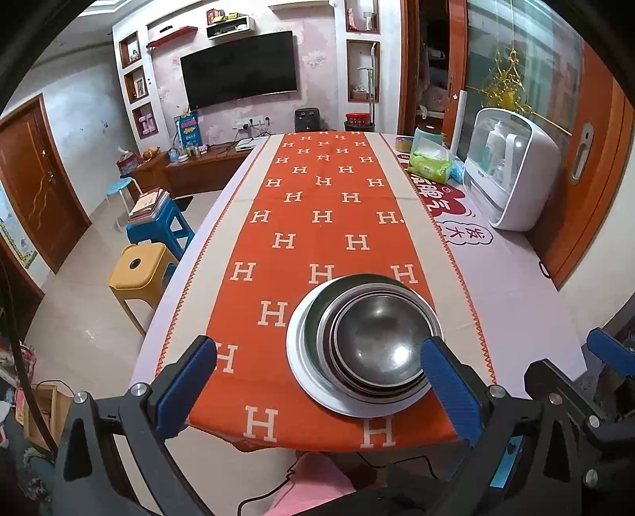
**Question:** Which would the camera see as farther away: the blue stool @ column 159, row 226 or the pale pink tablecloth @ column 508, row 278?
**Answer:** the blue stool

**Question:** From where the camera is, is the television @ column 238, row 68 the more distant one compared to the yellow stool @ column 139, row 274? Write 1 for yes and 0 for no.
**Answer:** 1

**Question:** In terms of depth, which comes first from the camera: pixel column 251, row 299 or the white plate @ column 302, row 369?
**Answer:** the white plate @ column 302, row 369

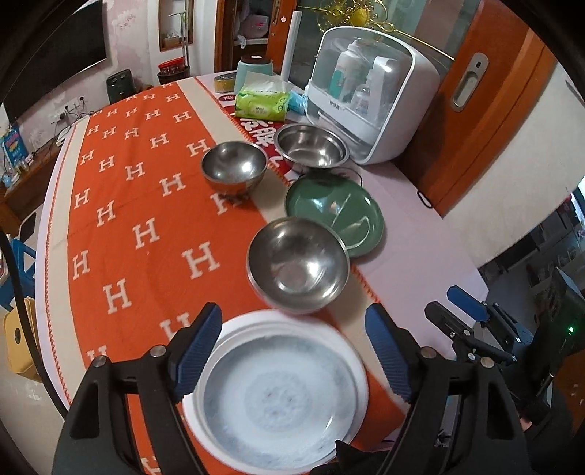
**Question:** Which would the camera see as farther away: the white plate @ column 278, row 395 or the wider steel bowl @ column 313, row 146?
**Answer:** the wider steel bowl

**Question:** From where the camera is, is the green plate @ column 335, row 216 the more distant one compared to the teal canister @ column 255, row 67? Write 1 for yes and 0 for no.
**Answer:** 0

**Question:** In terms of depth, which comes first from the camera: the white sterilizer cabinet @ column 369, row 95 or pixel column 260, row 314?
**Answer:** pixel column 260, row 314

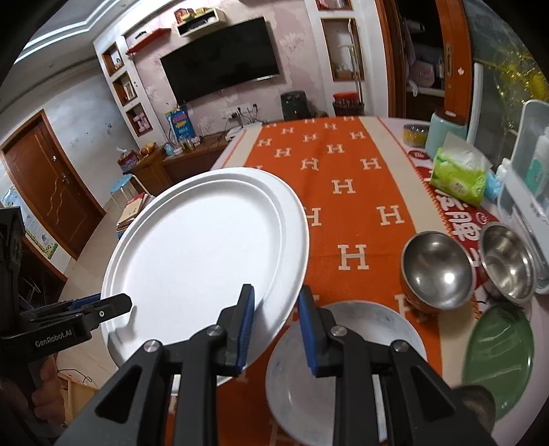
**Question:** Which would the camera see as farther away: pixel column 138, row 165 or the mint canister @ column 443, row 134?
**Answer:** pixel column 138, row 165

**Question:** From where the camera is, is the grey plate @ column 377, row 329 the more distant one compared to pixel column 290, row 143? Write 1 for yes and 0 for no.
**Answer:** 0

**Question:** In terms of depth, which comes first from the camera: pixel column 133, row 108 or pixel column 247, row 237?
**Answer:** pixel column 247, row 237

